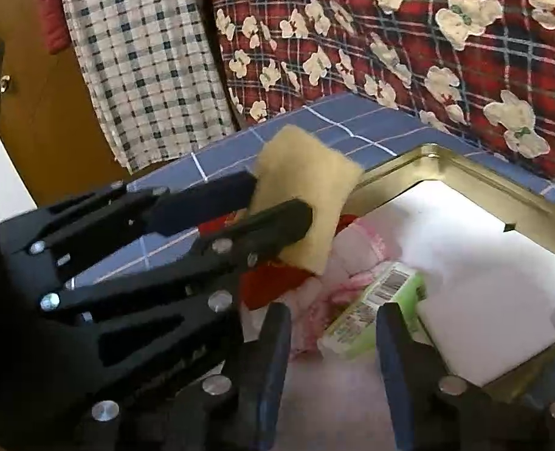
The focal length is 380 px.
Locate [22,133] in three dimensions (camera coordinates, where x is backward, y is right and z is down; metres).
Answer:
(-0.979, -0.838, -0.284)

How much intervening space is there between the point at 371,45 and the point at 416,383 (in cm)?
46.6

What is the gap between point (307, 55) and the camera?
2.122 feet

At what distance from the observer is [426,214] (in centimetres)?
30.0

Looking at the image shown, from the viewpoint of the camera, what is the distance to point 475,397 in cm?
6.7

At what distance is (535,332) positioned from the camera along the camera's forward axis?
5.63 inches

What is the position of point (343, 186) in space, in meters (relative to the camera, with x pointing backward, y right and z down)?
(-0.167, 0.030, -0.017)

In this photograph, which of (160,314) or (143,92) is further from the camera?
(143,92)

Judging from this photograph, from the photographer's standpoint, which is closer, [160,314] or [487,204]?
[160,314]

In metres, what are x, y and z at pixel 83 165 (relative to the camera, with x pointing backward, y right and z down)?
(-1.087, -0.635, -0.186)

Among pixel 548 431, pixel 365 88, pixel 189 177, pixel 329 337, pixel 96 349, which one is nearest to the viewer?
pixel 548 431

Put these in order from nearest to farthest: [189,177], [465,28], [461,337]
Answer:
[461,337] < [465,28] < [189,177]

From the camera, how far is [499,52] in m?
0.26

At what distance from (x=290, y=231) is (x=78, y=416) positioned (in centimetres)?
10.8

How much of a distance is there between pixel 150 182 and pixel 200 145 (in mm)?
589

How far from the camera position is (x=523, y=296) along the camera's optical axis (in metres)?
0.15

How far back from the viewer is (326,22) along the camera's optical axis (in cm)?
53.2

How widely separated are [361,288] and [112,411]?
0.18 meters

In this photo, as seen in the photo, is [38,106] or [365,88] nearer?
[365,88]

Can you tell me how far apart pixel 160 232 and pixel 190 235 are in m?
0.22

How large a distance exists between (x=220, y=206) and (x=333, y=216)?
0.05 meters

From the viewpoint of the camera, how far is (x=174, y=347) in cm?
8.9

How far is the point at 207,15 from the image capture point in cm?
84.9
